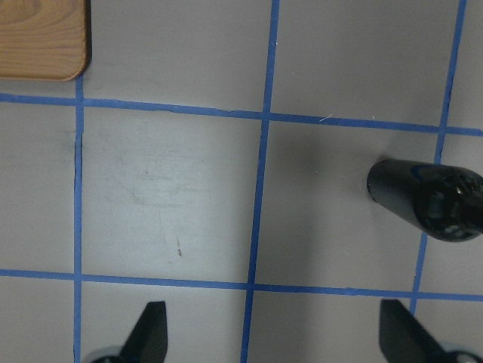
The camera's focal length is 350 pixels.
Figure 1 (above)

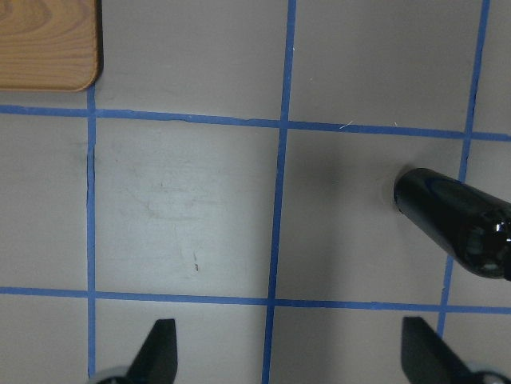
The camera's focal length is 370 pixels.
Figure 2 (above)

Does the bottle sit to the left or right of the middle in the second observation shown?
Right
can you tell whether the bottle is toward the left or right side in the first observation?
Right
